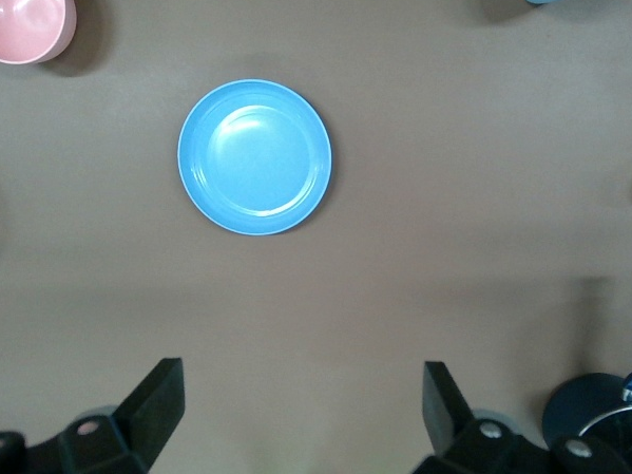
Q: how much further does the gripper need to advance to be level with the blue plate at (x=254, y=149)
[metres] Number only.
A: 0.396
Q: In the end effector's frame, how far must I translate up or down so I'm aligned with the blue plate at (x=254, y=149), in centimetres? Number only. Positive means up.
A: +11.2
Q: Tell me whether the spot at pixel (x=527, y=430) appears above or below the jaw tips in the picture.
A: below
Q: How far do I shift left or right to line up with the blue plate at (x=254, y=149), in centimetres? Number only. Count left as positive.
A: +9.1
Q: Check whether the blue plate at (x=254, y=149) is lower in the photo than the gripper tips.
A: no
